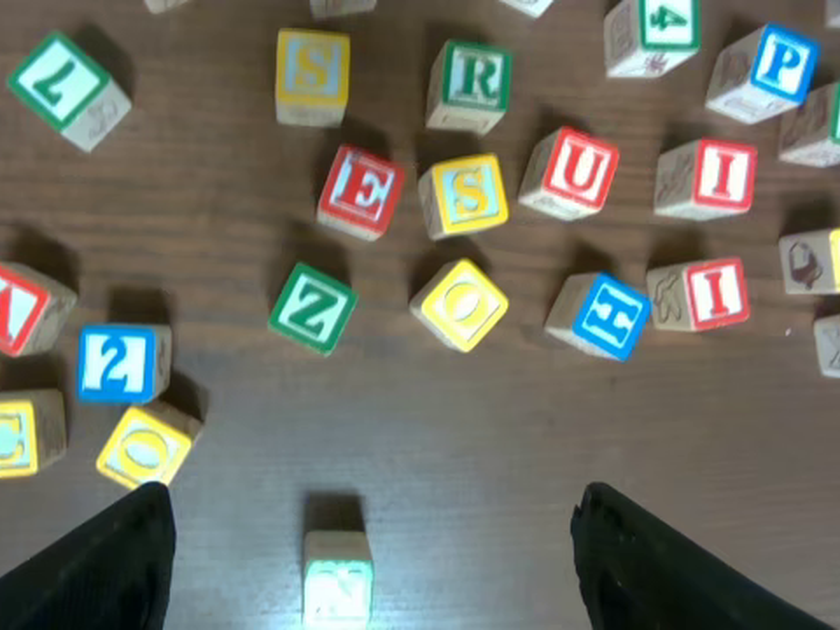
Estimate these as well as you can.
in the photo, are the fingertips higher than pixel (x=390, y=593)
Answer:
Yes
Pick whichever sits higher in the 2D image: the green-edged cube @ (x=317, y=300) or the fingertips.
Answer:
The green-edged cube @ (x=317, y=300)
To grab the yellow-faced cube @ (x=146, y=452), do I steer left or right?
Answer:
Left
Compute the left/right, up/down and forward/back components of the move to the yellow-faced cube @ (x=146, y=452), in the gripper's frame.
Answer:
3.6 inches to the left / 3.2 inches down / 4.4 inches forward
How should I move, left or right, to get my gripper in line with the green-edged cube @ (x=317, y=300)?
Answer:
Left
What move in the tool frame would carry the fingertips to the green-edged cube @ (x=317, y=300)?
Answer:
0.8 inches to the left / 1.1 inches down / 5.8 inches forward
